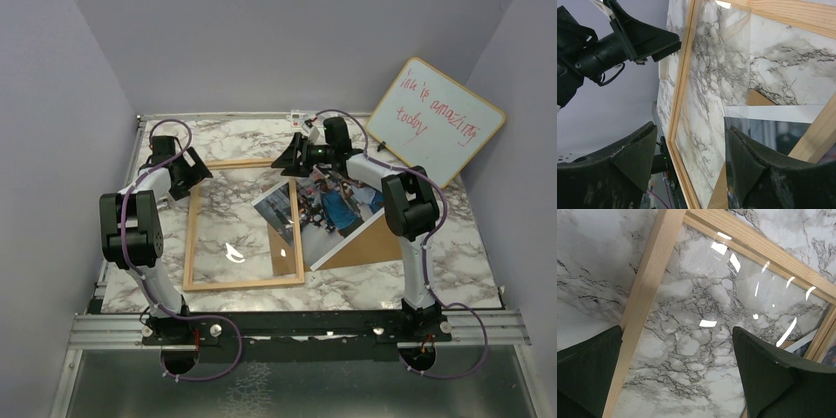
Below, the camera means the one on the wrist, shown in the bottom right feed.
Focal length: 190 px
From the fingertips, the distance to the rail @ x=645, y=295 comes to 39 mm.
